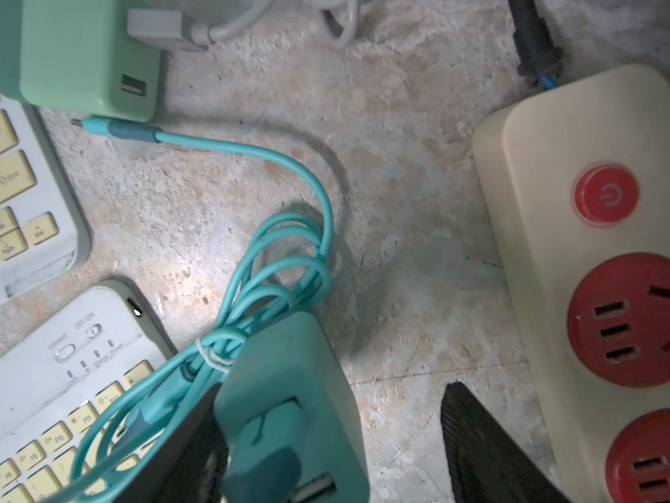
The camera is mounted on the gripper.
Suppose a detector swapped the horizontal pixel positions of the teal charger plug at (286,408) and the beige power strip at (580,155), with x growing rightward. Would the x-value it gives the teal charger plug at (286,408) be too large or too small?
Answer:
Too large.
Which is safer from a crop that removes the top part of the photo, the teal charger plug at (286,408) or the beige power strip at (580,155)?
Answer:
The teal charger plug.
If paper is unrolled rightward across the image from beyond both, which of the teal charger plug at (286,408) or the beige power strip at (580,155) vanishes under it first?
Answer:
The teal charger plug.
